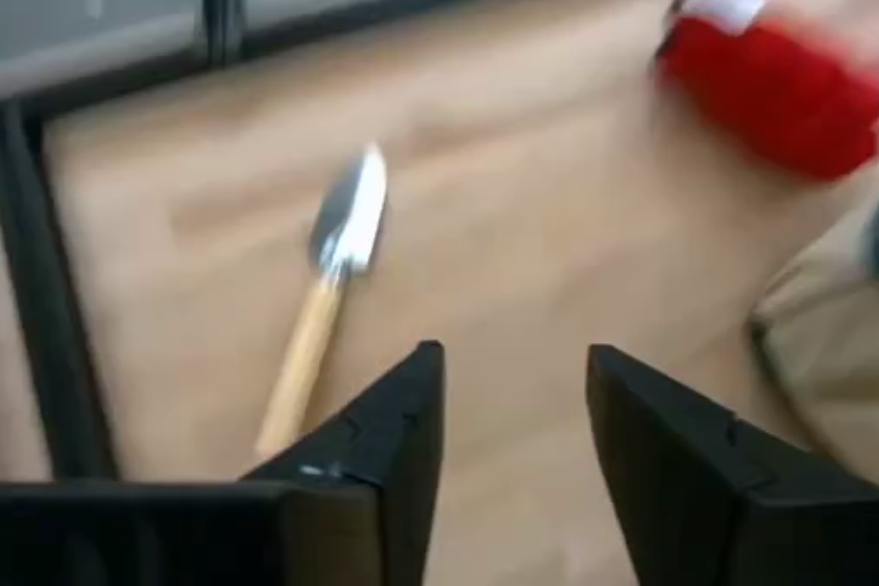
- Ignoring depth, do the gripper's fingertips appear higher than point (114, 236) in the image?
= no
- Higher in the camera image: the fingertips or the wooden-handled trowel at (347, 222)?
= the wooden-handled trowel at (347, 222)
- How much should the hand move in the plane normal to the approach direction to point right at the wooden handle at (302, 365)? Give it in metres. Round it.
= left: 0.09, down: 0.09
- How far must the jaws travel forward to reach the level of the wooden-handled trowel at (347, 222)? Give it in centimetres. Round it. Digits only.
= 21
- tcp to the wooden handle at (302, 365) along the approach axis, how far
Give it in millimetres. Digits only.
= 162
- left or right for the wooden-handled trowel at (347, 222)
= left
